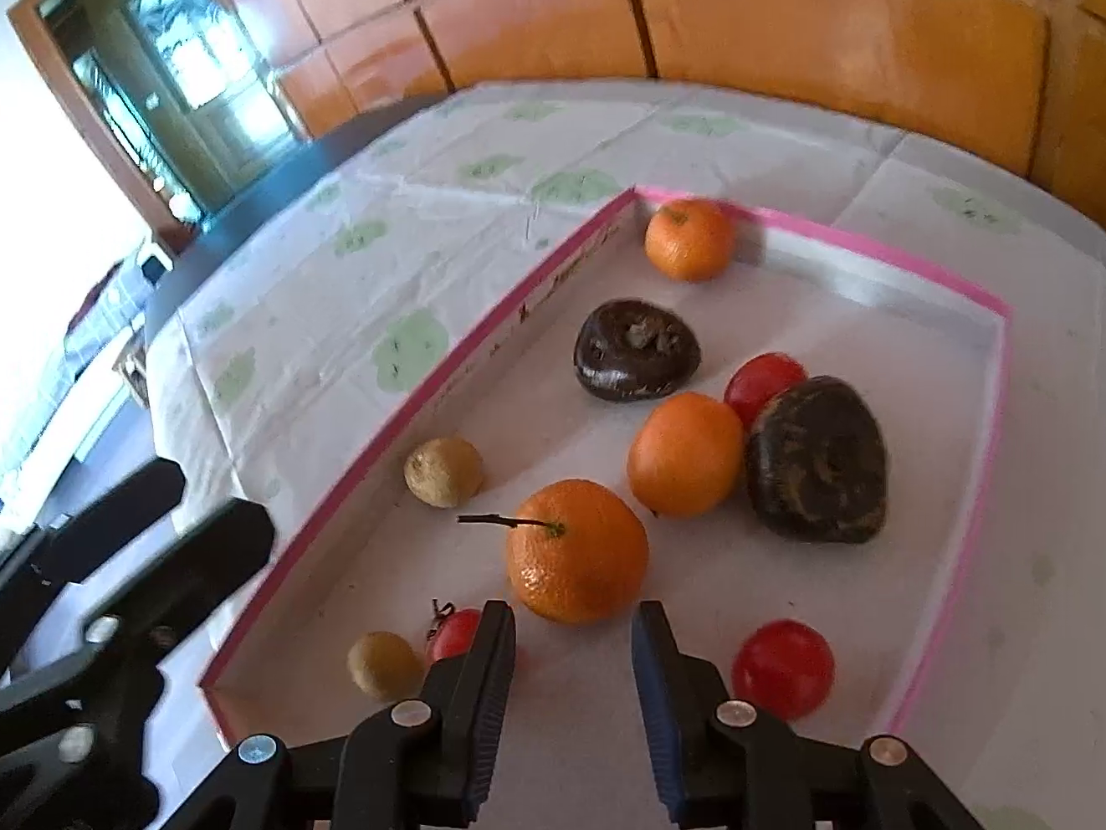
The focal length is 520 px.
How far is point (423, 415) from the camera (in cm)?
19.3
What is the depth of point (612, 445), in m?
0.19
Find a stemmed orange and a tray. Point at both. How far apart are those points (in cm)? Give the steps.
Stemmed orange: pixel (579, 550), depth ~ 13.3 cm
Tray: pixel (987, 428), depth ~ 12.7 cm
Difference across the image ~ 13.8 cm
Depth difference = 13.3 - 12.7 = 0.6 cm
Total distance = sqrt(difference across the image**2 + depth difference**2) = sqrt(13.8**2 + 0.6**2) = 13.8 cm
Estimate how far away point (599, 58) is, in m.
0.42
